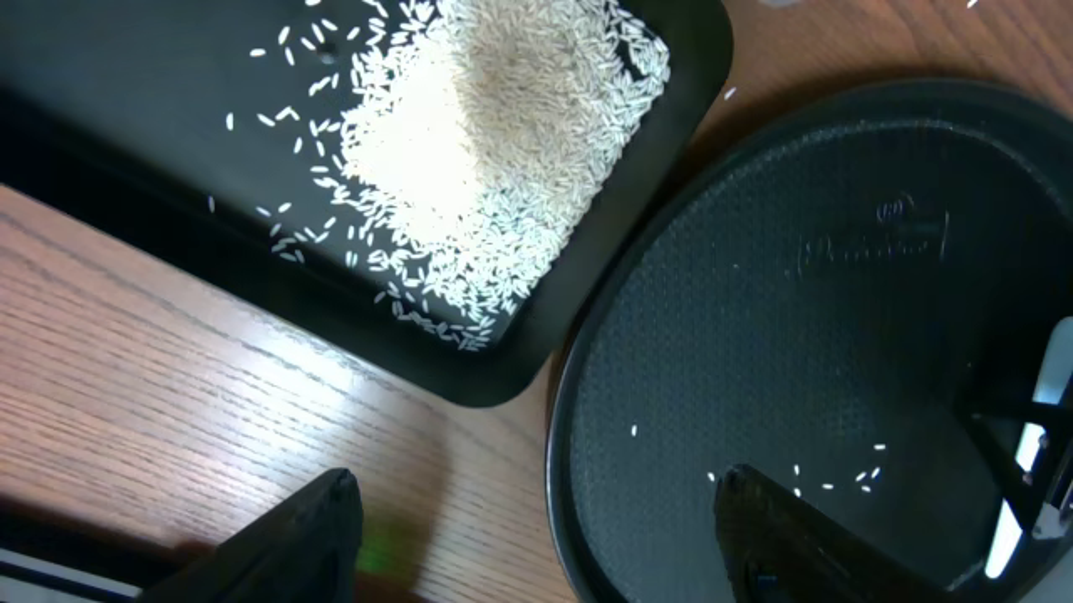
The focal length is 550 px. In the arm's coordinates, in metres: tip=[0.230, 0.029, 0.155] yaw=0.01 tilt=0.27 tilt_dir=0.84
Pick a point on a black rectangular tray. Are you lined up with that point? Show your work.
Black rectangular tray: pixel (128, 74)
Going straight down, the gripper lands at: (471, 287)
Gap right in the image ≈ -0.130 m
Gap up in the image ≈ 0.087 m
Image right, in the arm's axes = (cos(yaw), sin(yaw)) = (cos(0.01), sin(0.01)) = (1.000, 0.010)
Image up, in the arm's axes = (-sin(yaw), cos(yaw)) = (-0.010, 1.000)
Move = gap right * image right + gap up * image up = -0.130 * (1.000, 0.010) + 0.087 * (-0.010, 1.000) = (-0.131, 0.086) m
New position = tip + move = (0.230, 0.029) + (-0.131, 0.086) = (0.099, 0.115) m
Length of the move = sqrt((-0.131)^2 + 0.086^2) = 0.157 m
Lined up (within 0.02 m)? 0.157 >= 0.02, so no
